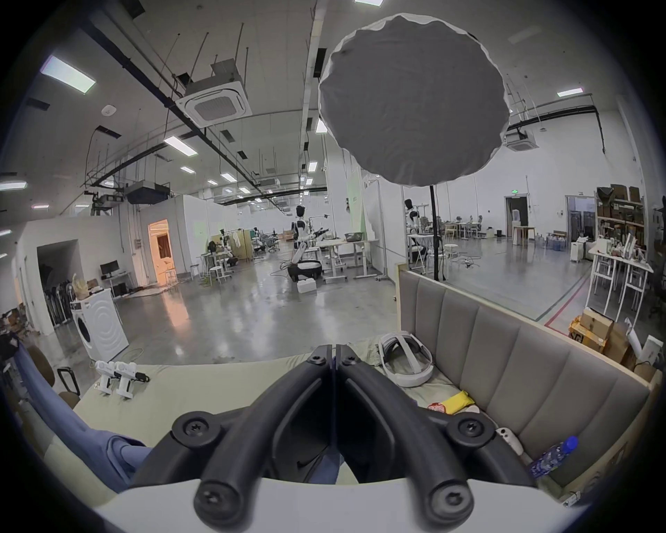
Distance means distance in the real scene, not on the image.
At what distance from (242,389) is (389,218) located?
2.886m

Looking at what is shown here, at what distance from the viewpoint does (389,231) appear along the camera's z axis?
3061 millimetres

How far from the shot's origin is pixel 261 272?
5.471 m

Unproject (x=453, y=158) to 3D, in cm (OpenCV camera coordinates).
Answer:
(54.4, -49.4, 69.9)

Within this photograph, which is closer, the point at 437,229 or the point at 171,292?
the point at 437,229

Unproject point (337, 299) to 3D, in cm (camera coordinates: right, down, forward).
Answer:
(6.3, 49.3, 298.5)

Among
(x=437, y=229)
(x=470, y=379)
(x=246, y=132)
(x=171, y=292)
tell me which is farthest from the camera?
(x=246, y=132)

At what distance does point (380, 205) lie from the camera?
326.3cm

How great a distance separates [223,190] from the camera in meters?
6.743

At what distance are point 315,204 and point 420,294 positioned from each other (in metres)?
7.049

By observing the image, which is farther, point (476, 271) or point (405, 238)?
point (476, 271)

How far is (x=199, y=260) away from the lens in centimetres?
604.9

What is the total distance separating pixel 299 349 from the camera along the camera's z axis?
1.791m

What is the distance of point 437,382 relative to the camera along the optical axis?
0.604 m

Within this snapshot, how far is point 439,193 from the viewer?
8.269 meters

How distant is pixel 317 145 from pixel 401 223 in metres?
5.439

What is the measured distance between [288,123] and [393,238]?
581.2 centimetres

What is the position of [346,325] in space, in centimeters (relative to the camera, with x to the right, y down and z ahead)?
(14.9, 66.3, 216.5)

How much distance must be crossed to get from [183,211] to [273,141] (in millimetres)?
4259

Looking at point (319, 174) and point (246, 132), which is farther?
point (319, 174)

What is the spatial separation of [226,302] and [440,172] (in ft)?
12.440

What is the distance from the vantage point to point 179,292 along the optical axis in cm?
434.9

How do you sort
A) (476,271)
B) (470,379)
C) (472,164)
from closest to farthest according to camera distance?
1. (470,379)
2. (472,164)
3. (476,271)
